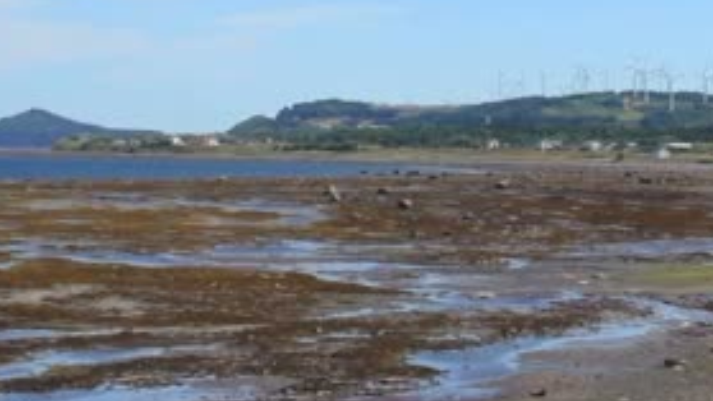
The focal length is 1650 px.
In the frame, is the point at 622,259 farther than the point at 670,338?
Yes

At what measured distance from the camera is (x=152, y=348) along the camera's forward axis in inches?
1293

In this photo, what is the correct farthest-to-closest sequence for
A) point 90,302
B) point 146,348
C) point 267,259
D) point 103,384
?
point 267,259
point 90,302
point 146,348
point 103,384

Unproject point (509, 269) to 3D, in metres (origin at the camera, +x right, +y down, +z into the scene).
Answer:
(5.10, 2.30, 54.86)

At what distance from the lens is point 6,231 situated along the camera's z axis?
238ft

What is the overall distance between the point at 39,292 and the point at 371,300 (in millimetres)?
8736

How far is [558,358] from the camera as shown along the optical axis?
31.2m

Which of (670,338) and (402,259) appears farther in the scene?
(402,259)

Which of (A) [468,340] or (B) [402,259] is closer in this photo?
(A) [468,340]

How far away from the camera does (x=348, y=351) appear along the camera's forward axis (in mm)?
32054

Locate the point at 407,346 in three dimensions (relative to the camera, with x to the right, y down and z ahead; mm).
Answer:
(1022, 2886, 32910)

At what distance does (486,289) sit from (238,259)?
1326cm

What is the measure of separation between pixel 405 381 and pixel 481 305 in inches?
564

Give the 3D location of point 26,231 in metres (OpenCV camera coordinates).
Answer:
(-14.15, 1.29, 72.80)

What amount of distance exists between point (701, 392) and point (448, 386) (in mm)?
4204

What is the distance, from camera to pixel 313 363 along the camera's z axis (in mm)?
30229

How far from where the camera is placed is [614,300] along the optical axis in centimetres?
4320

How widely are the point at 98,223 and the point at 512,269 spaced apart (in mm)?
29833

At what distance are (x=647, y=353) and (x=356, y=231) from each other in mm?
44829

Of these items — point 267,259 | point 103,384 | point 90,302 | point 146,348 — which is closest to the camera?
point 103,384

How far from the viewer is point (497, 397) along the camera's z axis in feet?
86.3

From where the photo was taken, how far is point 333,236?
237ft

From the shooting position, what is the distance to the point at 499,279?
50.6 meters
